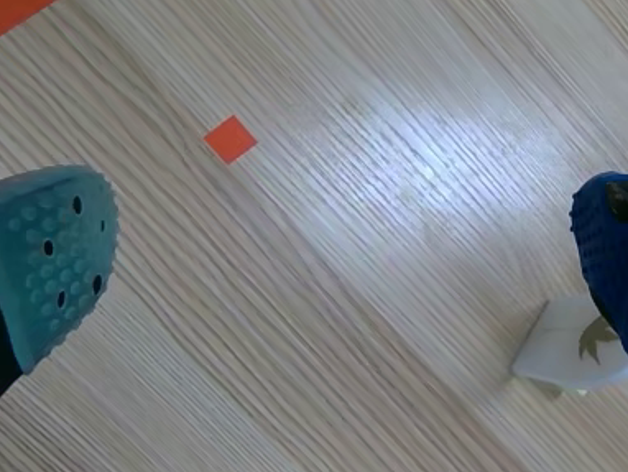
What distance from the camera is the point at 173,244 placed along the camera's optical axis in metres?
0.331

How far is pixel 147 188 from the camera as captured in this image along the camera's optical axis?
330 mm

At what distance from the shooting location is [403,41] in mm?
371

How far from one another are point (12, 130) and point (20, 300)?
0.247m

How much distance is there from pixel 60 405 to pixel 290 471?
11.2 cm

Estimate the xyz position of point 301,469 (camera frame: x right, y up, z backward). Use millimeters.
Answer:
(-5, -116, -337)

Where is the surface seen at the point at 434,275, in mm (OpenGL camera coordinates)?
(69, -22, -364)

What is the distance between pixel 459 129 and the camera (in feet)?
1.233

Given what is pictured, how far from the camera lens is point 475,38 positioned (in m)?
0.384

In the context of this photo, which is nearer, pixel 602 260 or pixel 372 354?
pixel 602 260

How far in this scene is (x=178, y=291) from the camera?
1.081 feet

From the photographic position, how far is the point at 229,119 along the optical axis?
343mm

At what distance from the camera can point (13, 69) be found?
31.9 centimetres

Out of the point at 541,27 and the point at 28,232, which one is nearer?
the point at 28,232

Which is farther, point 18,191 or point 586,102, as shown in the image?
point 586,102

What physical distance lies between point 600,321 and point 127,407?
9.28 inches

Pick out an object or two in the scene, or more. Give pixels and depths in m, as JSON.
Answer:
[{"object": "small white card", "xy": [553, 356], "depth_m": 0.341}]

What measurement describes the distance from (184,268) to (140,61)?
0.352ft
